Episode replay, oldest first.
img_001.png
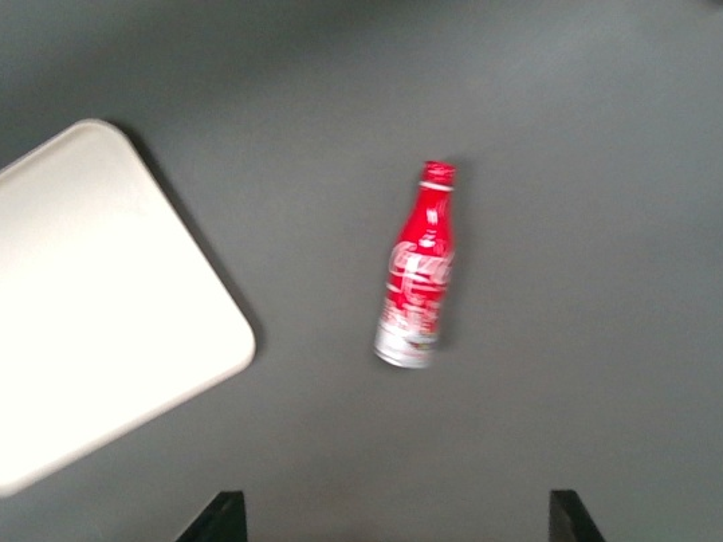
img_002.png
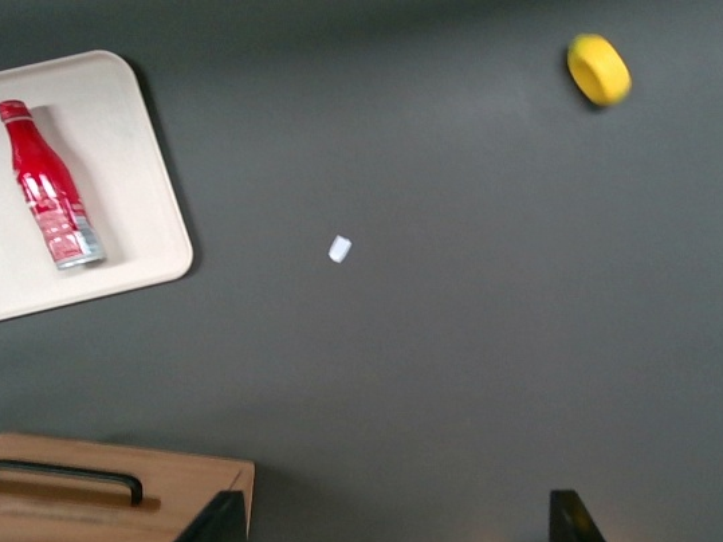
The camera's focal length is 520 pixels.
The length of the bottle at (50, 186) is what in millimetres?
195 millimetres
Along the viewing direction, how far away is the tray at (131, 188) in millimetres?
628 millimetres
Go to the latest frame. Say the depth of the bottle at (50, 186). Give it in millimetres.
589 millimetres
